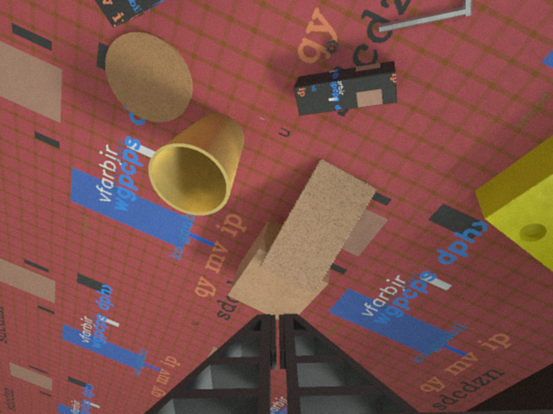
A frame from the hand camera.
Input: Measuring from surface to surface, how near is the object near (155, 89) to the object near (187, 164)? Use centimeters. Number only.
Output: 1.6
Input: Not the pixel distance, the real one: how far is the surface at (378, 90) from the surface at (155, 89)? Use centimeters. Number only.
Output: 21.3
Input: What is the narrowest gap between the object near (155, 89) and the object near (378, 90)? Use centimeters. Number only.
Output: 10.4
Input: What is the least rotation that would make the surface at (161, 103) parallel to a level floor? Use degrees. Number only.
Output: 0
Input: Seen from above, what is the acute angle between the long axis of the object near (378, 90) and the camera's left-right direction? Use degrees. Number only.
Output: 13
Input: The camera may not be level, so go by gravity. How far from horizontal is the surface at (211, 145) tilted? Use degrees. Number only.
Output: 83
